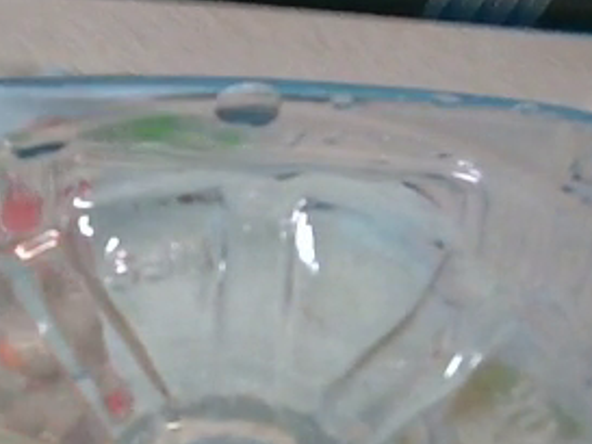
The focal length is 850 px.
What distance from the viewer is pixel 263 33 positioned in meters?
0.674

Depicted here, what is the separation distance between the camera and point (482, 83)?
73.7 cm

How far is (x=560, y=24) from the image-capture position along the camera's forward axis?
2.761 feet

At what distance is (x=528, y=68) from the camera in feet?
2.542

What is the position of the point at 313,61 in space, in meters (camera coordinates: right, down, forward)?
(0.013, -0.129, 0.675)

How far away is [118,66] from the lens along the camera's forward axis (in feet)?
1.952

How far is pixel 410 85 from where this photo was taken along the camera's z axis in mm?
702

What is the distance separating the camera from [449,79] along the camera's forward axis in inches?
28.47

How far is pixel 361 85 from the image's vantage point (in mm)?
679

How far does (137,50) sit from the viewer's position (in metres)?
0.612
